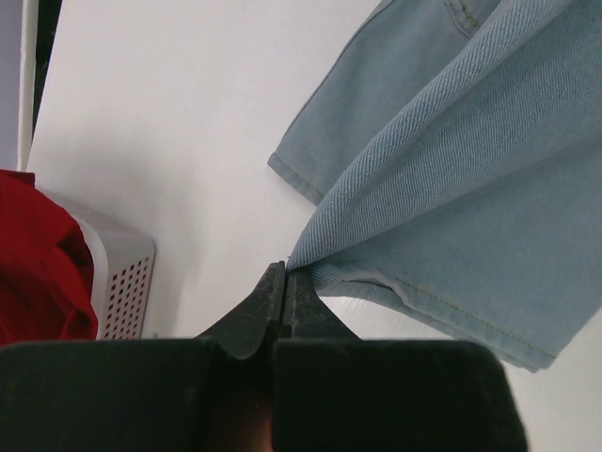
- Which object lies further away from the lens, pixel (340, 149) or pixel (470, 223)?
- pixel (340, 149)
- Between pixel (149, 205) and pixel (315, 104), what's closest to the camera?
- pixel (315, 104)
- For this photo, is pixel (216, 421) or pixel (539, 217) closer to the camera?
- pixel (216, 421)
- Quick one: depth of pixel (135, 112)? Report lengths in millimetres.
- roughly 397 mm
